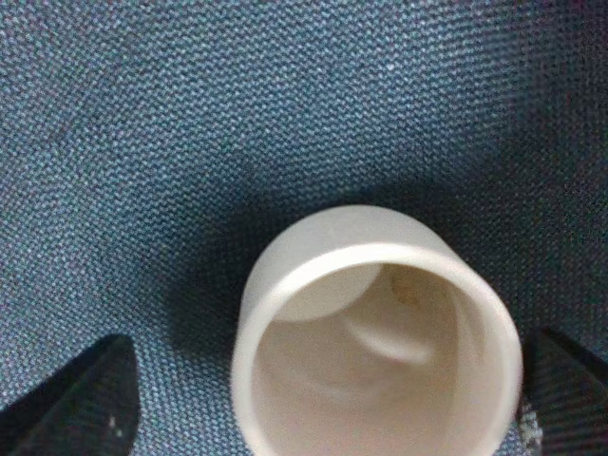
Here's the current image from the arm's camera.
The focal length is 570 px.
What is the distance between the camera and the spot at <1, 122>, in cm?
about 13.1 cm
Depth comparison between the spot at <316, 293> and the spot at <352, 262>: which is farther?
the spot at <316, 293>
What's the straight distance from the spot at <352, 262> over to the spot at <312, 384>, in cm?
about 5.3 cm
Can you tell how far the spot at <312, 384> is from the camera, in cm?
about 14.4 cm
Estimate depth: the spot at <24, 81>. (Unit: cm)
about 12.8 cm
what is distance of the spot at <11, 113> to the camera
(Unit: cm)
about 13.0 cm
